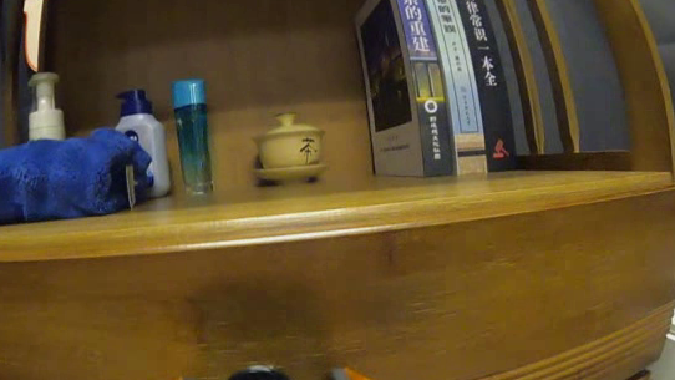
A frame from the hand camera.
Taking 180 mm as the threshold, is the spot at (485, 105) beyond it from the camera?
yes
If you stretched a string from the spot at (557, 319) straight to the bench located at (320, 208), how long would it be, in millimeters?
approximately 141 mm
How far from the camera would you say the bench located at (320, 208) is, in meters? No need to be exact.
approximately 0.17 m
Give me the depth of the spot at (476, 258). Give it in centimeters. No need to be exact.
approximately 17 cm
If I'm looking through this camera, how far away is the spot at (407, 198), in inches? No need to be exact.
approximately 7 in
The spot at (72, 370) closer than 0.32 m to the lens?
yes
